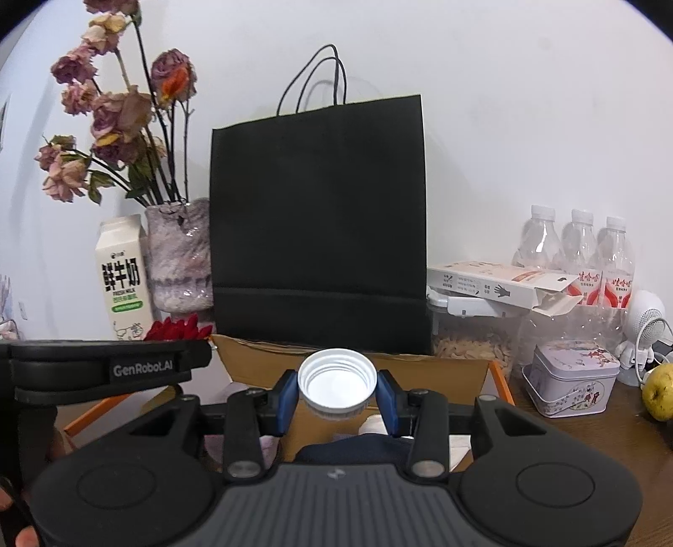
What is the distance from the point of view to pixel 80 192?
31.0 centimetres

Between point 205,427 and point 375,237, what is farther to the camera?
point 375,237

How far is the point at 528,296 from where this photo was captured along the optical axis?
0.244m

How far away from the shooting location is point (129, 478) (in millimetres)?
45

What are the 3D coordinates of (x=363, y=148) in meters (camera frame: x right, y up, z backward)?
(0.024, 0.150, -0.275)

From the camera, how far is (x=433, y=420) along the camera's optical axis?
0.257 feet

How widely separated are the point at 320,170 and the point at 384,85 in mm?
188

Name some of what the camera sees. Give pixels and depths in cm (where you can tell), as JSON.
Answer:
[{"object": "white screw cap", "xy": [336, 383], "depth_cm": 14.1}, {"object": "rose", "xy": [176, 330], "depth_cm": 18.7}, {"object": "pear", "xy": [661, 391]}, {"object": "glove box", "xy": [500, 282], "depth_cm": 26.7}, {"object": "tin", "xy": [572, 378], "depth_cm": 25.8}]

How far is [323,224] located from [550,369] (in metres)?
0.288

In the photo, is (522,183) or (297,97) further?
(297,97)

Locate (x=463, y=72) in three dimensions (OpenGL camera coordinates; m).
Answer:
(0.169, 0.312, -0.312)

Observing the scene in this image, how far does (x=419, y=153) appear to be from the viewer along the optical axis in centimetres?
25.6

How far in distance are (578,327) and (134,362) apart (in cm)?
45.2

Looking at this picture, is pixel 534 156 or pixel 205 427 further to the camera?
pixel 534 156

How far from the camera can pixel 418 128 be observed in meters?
0.248

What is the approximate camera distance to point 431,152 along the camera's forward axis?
1.190 ft

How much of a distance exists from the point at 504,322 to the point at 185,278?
382mm

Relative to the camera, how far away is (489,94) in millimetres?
312
